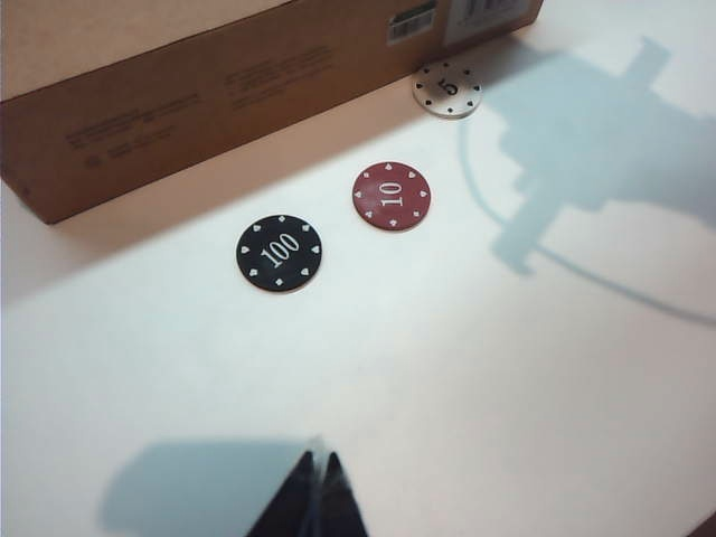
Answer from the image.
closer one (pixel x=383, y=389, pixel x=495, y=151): Pixel x=383, y=389
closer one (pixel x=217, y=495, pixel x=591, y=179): Pixel x=217, y=495
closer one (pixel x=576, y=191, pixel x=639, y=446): Pixel x=639, y=446
